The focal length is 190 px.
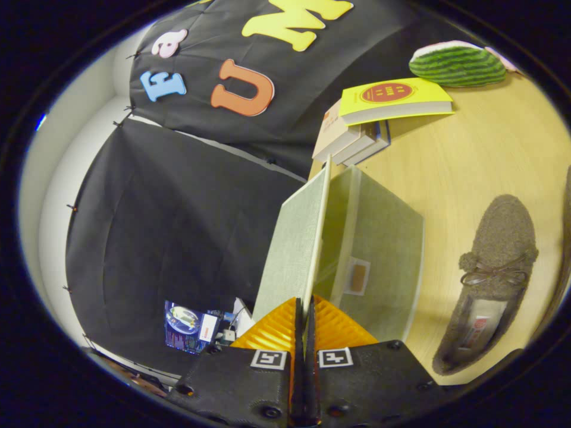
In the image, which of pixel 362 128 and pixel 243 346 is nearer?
pixel 243 346

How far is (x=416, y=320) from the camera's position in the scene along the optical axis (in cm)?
20.7

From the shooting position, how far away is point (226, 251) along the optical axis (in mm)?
1062

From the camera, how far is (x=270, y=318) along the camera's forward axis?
0.10 m

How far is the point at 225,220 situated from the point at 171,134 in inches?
29.81

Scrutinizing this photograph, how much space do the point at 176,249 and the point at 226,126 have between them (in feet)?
2.75

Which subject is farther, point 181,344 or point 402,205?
point 181,344

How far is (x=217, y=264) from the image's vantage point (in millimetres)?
1040

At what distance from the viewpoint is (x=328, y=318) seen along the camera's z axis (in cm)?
10.1

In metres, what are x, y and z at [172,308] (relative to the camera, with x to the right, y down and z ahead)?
(-0.598, 0.541, 0.770)

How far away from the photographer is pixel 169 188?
98.6 centimetres

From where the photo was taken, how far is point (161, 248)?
0.94 meters

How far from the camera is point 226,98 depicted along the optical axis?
0.78 m

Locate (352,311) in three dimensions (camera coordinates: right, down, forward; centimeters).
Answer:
(6.5, 11.3, 16.5)

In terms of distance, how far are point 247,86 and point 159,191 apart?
2.608 feet

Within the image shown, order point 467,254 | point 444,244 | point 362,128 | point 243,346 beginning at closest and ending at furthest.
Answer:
point 243,346
point 467,254
point 444,244
point 362,128
